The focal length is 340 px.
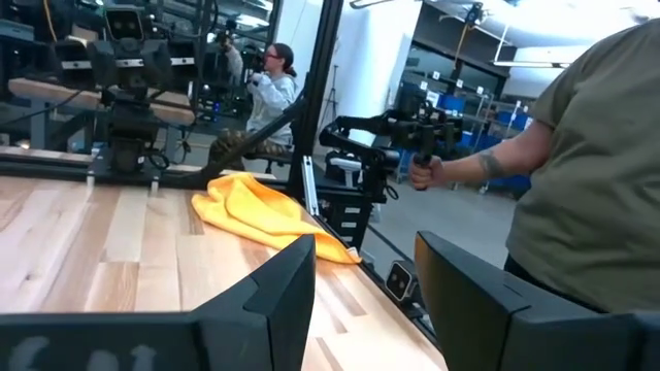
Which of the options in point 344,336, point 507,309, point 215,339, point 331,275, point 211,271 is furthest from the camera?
point 331,275

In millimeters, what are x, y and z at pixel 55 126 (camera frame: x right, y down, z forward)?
(-1492, -336, 1772)

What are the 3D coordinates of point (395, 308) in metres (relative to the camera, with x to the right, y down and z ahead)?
(0.086, 0.166, 0.460)

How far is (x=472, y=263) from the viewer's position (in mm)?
80

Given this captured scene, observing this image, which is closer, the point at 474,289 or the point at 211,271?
the point at 474,289

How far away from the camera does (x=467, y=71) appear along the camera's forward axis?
4893mm

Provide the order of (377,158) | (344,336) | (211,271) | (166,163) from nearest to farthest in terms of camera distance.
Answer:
(344,336)
(211,271)
(166,163)
(377,158)

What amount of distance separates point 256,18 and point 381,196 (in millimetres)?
3543

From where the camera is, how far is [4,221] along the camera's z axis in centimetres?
44.4

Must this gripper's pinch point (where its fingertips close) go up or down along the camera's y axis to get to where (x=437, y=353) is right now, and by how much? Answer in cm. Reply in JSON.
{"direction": "down", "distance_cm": 17.5}

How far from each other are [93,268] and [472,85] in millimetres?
5374

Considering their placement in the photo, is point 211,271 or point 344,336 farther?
point 211,271

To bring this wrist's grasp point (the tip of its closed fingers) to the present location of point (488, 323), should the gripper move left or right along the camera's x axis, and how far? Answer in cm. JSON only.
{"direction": "right", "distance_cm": 2.0}

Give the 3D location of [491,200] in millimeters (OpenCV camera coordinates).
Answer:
(2444, 180, 5143)

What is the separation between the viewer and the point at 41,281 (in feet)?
1.159

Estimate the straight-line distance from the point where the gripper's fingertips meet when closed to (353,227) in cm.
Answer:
84.3

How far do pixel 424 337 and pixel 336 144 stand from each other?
64.6cm

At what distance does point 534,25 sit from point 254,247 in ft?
17.883

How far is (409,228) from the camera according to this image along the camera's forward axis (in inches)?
125.85

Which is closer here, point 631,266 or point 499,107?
point 631,266

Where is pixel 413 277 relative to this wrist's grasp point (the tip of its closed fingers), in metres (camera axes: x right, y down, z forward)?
(0.097, 0.100, 0.337)

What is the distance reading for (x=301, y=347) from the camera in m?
0.083

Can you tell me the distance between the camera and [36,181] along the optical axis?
0.577 metres

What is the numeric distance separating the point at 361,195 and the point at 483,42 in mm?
4918

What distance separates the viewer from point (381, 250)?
2.544 metres

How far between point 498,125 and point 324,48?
496.7 centimetres

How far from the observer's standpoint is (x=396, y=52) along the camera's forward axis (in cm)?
405.8
